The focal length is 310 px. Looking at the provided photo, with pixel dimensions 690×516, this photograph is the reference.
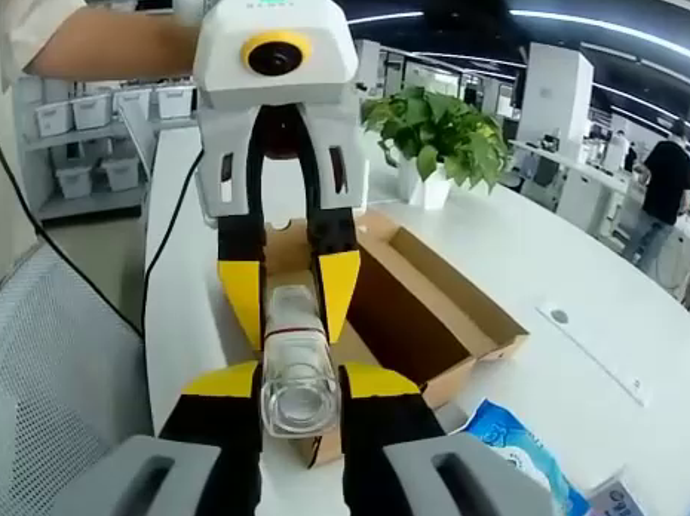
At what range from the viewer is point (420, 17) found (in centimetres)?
403.5

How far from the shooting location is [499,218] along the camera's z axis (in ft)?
2.63

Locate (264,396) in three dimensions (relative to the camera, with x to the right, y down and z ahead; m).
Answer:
(-0.027, 0.050, 0.100)

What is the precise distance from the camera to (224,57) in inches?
3.93

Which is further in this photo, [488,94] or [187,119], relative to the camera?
[488,94]

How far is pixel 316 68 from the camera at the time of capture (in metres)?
0.12

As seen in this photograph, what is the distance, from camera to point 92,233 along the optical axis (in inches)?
67.84

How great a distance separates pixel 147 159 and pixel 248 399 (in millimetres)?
1246

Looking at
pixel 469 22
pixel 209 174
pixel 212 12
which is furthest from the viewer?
pixel 469 22

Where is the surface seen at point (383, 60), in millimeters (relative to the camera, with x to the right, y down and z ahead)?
(877, -3809, 5193)

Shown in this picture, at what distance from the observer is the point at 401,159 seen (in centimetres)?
75.2

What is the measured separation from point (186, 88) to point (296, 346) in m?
2.38

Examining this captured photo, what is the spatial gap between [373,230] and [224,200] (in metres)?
0.39

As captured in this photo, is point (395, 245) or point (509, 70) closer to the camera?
point (395, 245)

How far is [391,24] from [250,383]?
249.12 inches

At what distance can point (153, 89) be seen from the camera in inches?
68.97

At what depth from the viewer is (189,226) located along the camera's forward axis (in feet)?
1.80

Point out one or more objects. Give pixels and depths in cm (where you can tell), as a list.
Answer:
- blue tissue pack (534,460)
- potted plant (431,143): 65.0 cm
- open cardboard shoe box (441,316)
